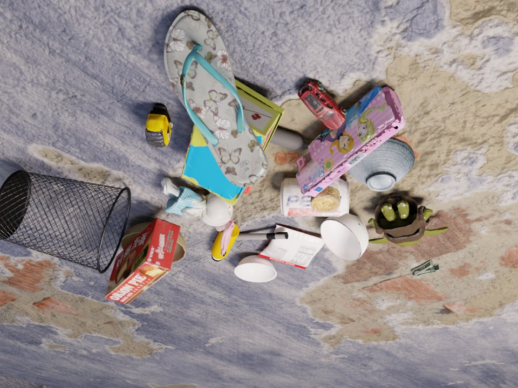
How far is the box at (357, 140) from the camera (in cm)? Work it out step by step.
Edge pixels: (299, 185), (399, 98)
True size ≈ 22.6 cm
Size in pixels = sqrt((399 - 299)^2 + (185 - 98)^2) = 133 px
Focal length ≈ 500 px
Depth = focal length * true size / size in pixels = 500 * 22.6 / 133 = 85.0 cm
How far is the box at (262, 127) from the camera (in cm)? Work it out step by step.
Edge pixels: (252, 88), (207, 190)
True size ≈ 19.3 cm
Size in pixels = sqrt((252 - 207)^2 + (190 - 88)^2) = 111 px
Depth = focal length * true size / size in pixels = 500 * 19.3 / 111 = 86.9 cm
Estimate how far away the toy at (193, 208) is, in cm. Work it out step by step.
Edge pixels: (163, 178), (231, 237)
True size ≈ 19.1 cm
Size in pixels = sqrt((231 - 163)^2 + (237 - 178)^2) = 90 px
Depth = focal length * true size / size in pixels = 500 * 19.1 / 90 = 106.1 cm
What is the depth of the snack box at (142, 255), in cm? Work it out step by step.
Edge pixels: (105, 298), (179, 226)
True size ≈ 23.1 cm
Size in pixels = sqrt((179 - 105)^2 + (298 - 226)^2) = 103 px
Depth = focal length * true size / size in pixels = 500 * 23.1 / 103 = 112.1 cm
